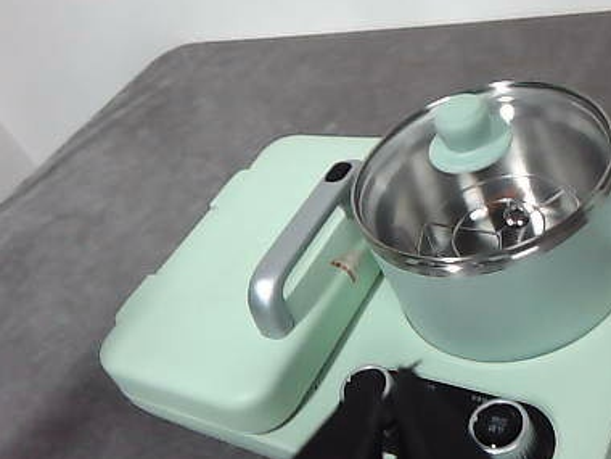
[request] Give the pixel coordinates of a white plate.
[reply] White plate not visible
